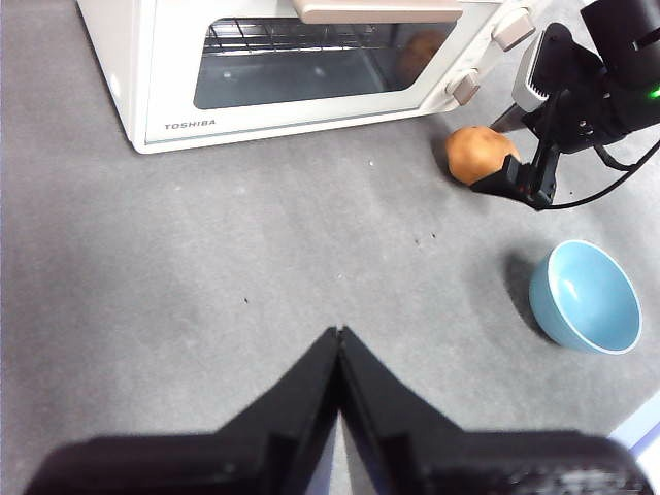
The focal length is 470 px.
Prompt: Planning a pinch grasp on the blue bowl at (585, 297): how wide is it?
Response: approx. 11.6 centimetres

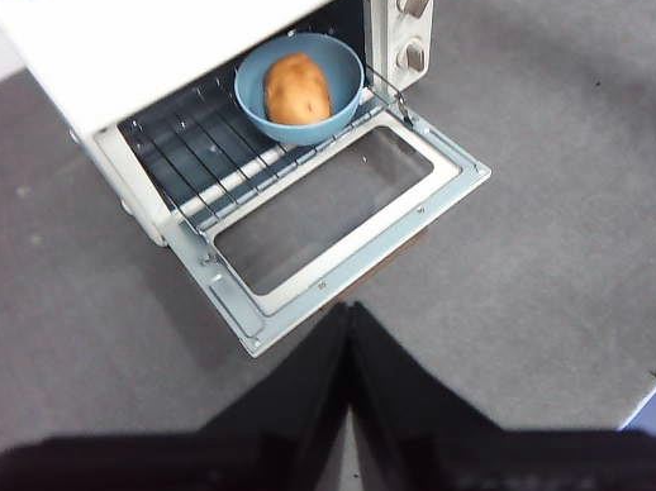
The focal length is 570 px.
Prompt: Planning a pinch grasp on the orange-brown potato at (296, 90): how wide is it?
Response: approx. 6.3 centimetres

